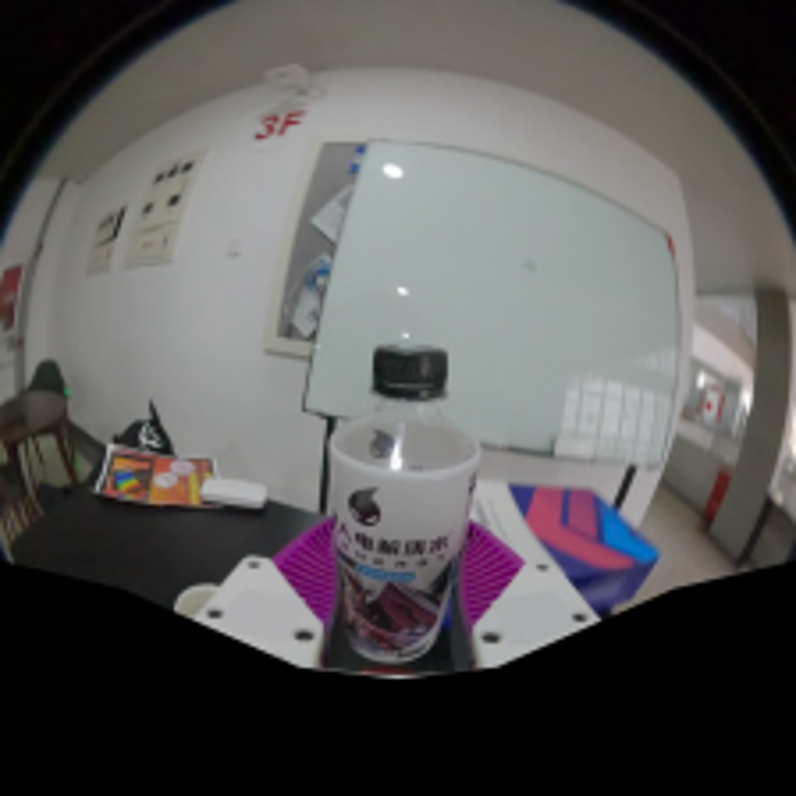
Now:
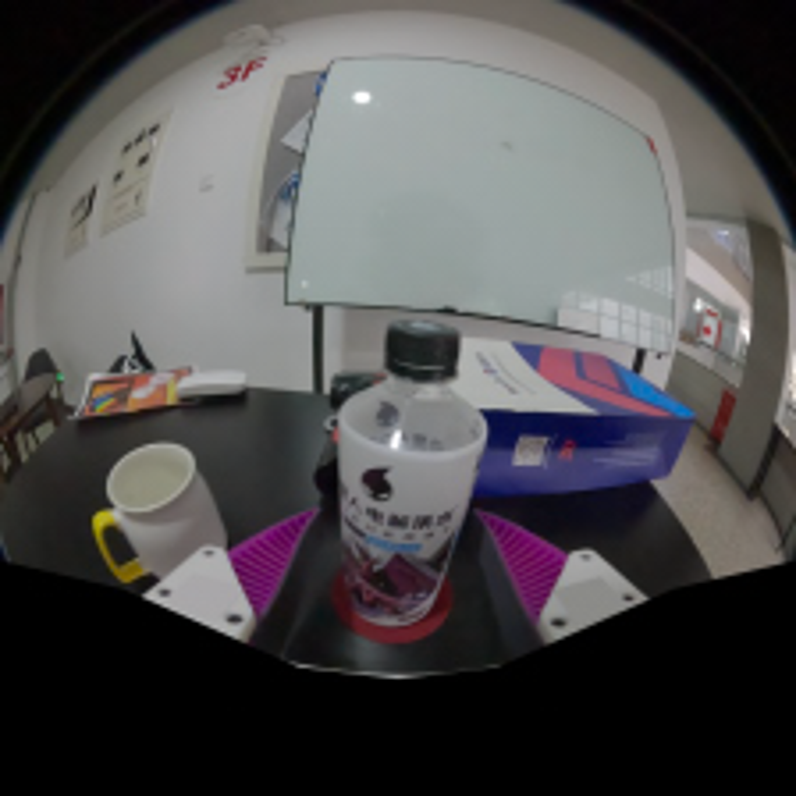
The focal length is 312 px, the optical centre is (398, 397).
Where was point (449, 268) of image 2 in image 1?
[460, 396]
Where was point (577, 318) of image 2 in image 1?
[574, 445]
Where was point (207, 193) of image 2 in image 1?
[234, 260]
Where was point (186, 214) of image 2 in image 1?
[211, 276]
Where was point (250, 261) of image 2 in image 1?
[270, 343]
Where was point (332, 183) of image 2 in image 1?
[358, 294]
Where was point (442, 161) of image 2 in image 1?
[466, 283]
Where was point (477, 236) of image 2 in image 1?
[490, 365]
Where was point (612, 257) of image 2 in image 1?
[616, 381]
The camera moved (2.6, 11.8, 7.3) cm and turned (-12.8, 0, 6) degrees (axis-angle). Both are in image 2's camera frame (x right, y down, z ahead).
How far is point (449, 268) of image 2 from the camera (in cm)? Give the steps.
In image 1: (460, 396)
Lens distortion: too large to triangulate
Depth ≈ 71.1 cm
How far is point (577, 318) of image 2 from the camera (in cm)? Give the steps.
In image 1: (574, 445)
Lens distortion: too large to triangulate
Depth ≈ 71.1 cm
